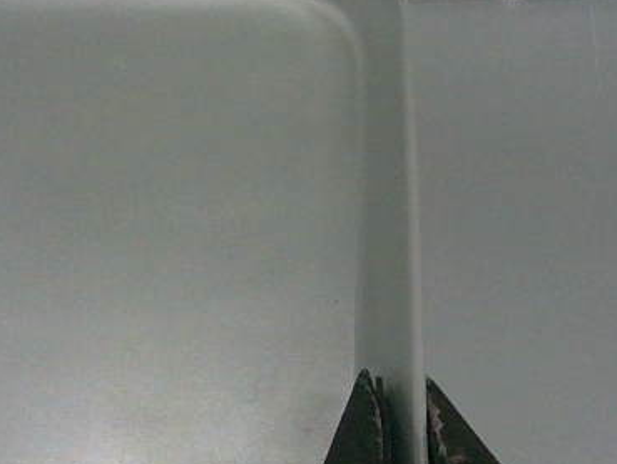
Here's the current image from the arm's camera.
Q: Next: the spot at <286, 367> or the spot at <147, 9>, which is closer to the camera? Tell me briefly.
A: It's the spot at <286, 367>.
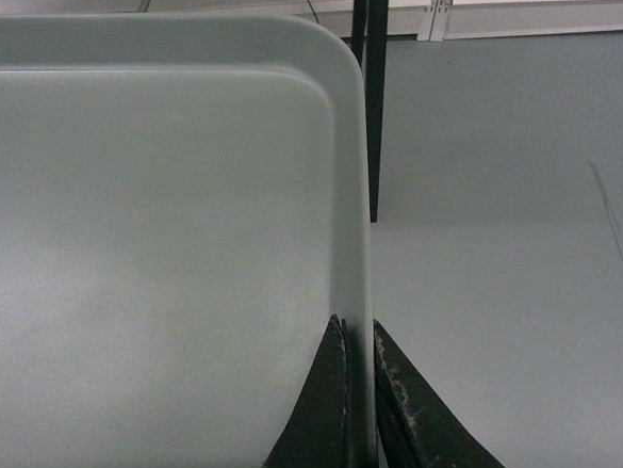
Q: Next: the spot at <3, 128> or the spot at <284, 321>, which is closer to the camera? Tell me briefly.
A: It's the spot at <284, 321>.
